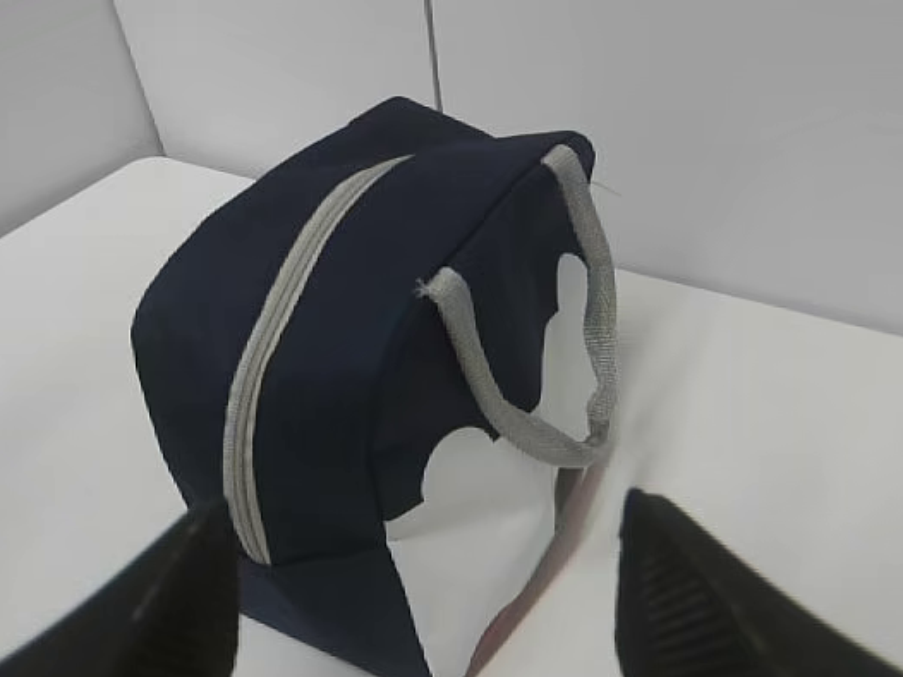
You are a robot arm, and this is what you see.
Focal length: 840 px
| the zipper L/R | left |
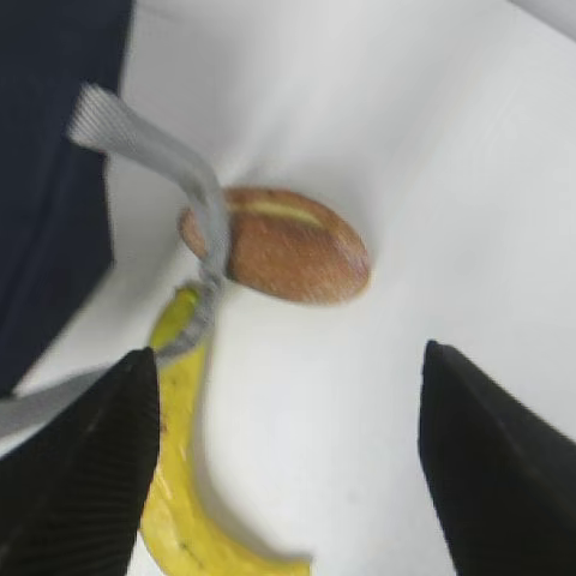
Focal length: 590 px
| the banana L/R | left |
